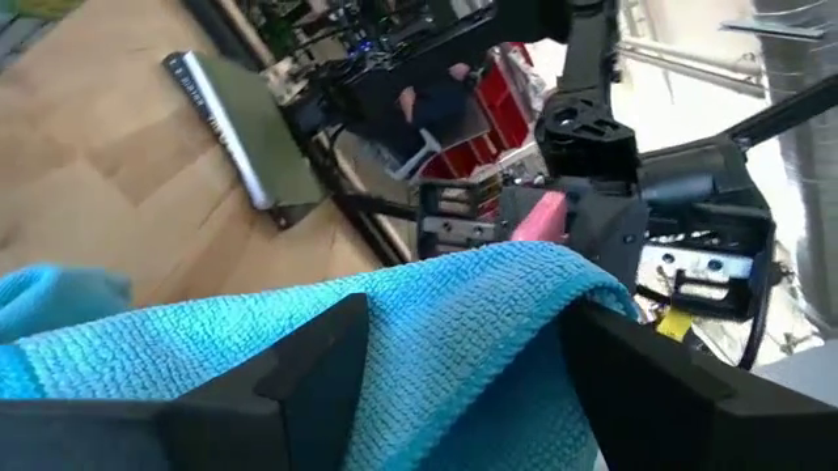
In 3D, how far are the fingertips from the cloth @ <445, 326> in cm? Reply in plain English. The distance from the fingertips to the cloth @ <445, 326> is 1.5 cm.
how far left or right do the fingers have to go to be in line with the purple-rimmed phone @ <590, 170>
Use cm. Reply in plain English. The camera can't see the purple-rimmed phone from here.
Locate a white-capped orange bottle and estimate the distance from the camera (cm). This image doesn't seem to have a white-capped orange bottle in it.
